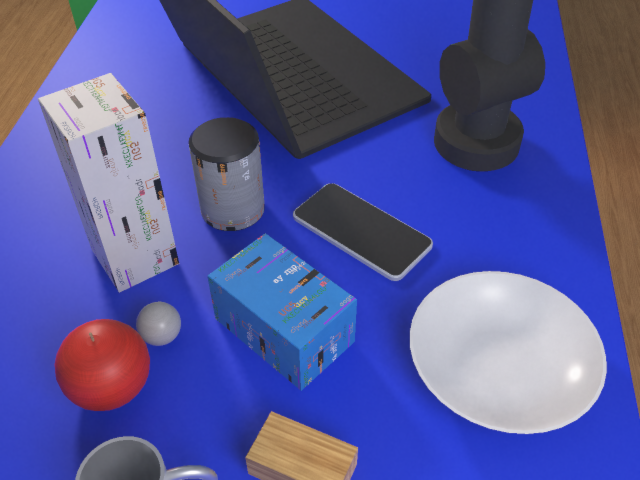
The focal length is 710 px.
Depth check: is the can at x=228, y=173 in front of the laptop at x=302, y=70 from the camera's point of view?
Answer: Yes.
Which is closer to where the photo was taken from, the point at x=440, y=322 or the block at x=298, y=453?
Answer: block at x=298, y=453
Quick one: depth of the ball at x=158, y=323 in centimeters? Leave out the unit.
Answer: 67.5
